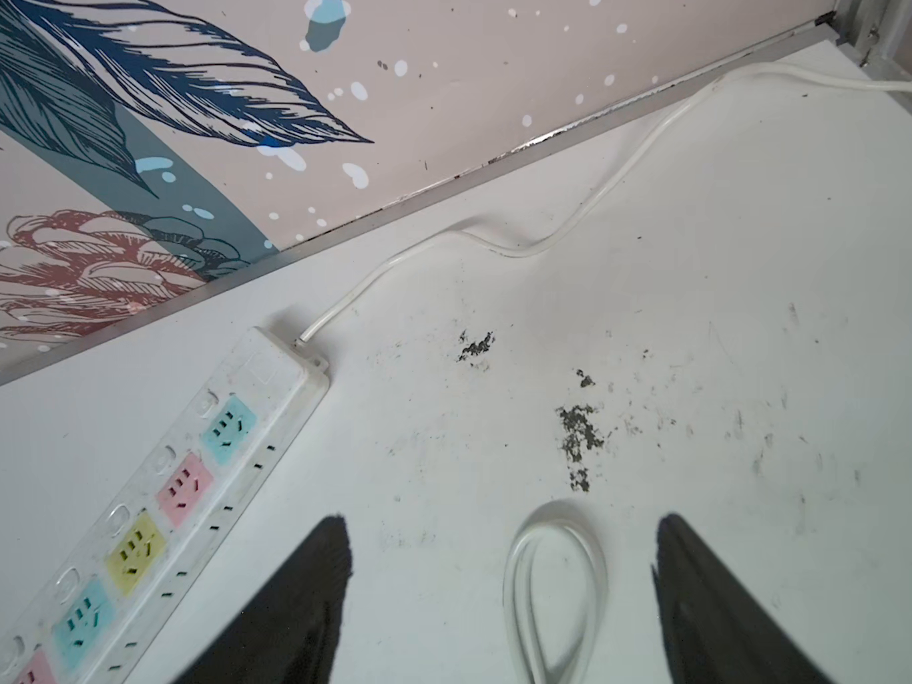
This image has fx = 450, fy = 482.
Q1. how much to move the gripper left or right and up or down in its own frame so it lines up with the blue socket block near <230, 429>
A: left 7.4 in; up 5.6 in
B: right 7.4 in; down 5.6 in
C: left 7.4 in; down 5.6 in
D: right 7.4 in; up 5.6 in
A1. C

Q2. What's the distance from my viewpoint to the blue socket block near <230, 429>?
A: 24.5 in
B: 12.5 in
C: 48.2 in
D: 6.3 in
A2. B

